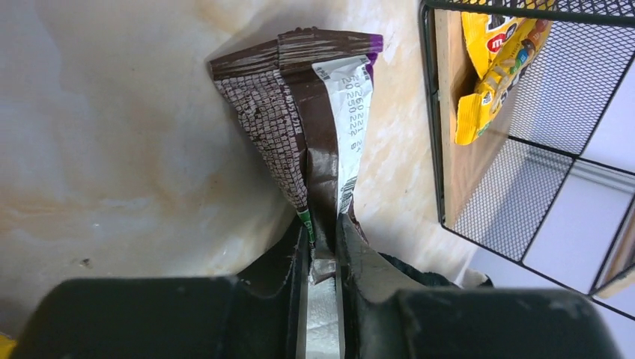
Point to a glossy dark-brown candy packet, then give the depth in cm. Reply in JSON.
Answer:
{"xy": [300, 105], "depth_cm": 11.0}

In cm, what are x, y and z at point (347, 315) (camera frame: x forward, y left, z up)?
(8.5, -0.6, -3.6)

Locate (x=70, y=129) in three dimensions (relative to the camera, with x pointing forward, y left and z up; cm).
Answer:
(8.0, 6.3, 1.3)

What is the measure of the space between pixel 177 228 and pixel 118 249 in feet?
0.064

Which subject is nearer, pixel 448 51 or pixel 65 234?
pixel 65 234

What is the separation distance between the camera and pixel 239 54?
4.04 inches

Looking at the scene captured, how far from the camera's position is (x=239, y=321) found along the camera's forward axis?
0.123 feet

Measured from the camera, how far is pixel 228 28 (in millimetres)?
100

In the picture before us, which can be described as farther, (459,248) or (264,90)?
(459,248)

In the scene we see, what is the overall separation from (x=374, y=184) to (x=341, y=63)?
0.386 feet

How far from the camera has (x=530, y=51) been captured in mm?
226

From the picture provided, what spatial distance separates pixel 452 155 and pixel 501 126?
0.144m

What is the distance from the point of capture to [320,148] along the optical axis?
0.383ft

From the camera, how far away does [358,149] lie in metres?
0.128

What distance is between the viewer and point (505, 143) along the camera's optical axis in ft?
1.409

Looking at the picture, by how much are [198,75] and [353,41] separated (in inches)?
2.21

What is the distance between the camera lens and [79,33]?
74mm

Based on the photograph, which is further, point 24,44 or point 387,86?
point 387,86
